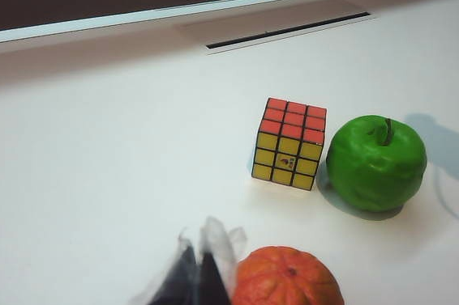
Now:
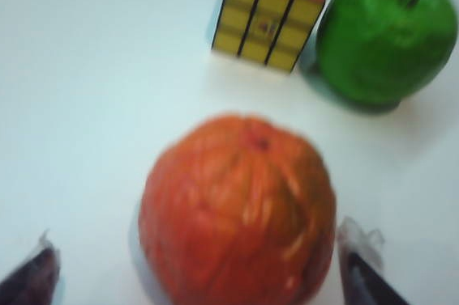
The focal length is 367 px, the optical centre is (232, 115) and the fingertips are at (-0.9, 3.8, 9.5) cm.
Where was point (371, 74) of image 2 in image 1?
[364, 191]
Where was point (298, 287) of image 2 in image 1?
out of view
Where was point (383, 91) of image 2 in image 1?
[378, 202]
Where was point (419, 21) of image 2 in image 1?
[389, 155]
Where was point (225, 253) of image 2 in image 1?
out of view
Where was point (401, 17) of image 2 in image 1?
[376, 153]
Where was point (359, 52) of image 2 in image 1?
[353, 177]
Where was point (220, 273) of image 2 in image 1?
out of view
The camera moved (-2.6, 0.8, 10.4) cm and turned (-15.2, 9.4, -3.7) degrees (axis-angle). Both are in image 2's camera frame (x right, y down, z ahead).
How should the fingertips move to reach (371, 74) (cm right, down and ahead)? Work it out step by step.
Same point in image 1: (364, 191)
Lens distortion: small
With the camera's turn undone = (364, 191) rotated by (15.2, -9.4, 3.7) degrees = (295, 97)
Parallax in x = 295 - 371 = -76 px
Pixels from centre = 295 - 232 = 63 px
Depth = (focal length · move right - pixels from centre · move ahead) / parallax = (367 · (-2.6) - 63 · 10.4) / (-76) = (-954.2 - 655.2) / (-76) = -1609.4 / (-76) = 21.2 cm
Right of the camera = (x - centre x) · depth / focal length = (371 - 232) · 21.2 / 367 = 8.0 cm
Down from the camera = (y - centre y) · depth / focal length = (74 - 115) · 21.2 / 367 = -2.4 cm
Offset = (right, down, depth) - fingertips = (8.0, -2.4, 21.2) - (-0.9, 3.8, 9.5) = (8.9, -6.2, 11.7) cm
Between the fingers? no
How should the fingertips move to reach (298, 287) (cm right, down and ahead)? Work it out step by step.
Same point in image 1: out of view, so can't triangulate
Depth ≈ 10.8 cm
Right of the camera = (x - centre x) · depth / focal length = (298 - 232) · 10.8 / 367 = 1.9 cm
Down from the camera = (y - centre y) · depth / focal length = (287 - 115) · 10.8 / 367 = 5.1 cm
Offset = (right, down, depth) - fingertips = (1.9, 5.1, 10.8) - (-0.9, 3.8, 9.5) = (2.8, 1.3, 1.3) cm
Between the fingers? maybe
